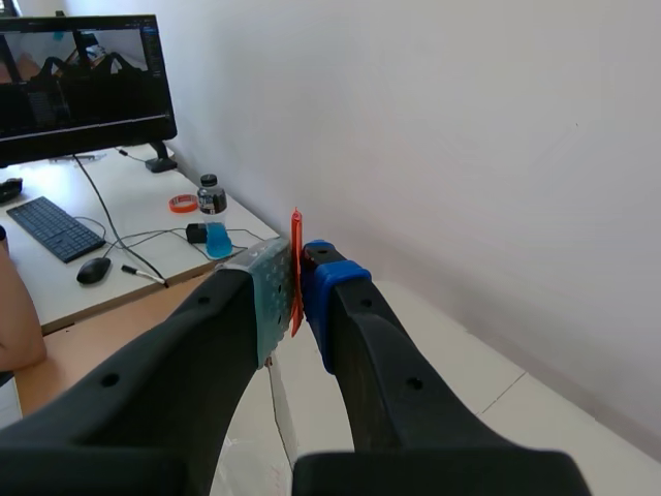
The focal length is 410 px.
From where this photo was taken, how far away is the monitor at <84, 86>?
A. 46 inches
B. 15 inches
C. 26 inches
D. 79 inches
A. 46 inches
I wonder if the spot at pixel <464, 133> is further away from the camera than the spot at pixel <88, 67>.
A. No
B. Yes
A. No
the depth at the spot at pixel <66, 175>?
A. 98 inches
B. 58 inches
B. 58 inches
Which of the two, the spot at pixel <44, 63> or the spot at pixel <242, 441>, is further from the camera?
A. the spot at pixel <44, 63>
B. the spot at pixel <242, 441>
A. the spot at pixel <44, 63>
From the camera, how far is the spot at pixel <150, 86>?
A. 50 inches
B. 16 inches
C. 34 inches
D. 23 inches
A. 50 inches
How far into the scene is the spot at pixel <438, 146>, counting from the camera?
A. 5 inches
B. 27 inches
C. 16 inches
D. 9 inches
B. 27 inches
